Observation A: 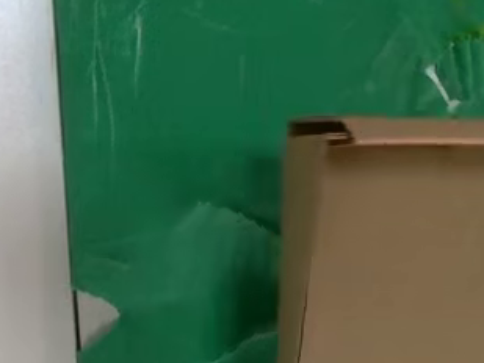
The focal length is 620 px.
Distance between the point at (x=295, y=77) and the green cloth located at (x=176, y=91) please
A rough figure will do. ~5 centimeters
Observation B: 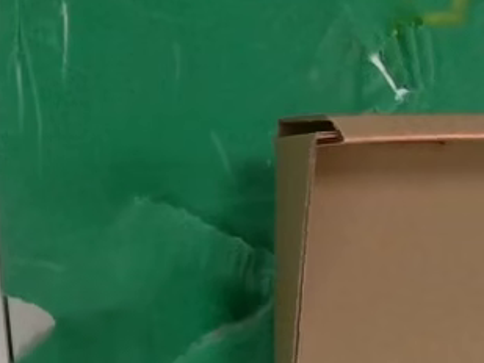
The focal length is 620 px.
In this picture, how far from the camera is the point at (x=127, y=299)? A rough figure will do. ~24 centimeters
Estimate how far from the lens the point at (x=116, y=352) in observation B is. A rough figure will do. ~24 centimeters
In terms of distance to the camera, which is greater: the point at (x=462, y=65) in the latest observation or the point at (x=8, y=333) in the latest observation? the point at (x=462, y=65) in the latest observation
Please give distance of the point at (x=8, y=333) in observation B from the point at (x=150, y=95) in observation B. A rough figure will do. ~11 centimeters
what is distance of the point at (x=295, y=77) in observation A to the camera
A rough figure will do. ~26 centimeters
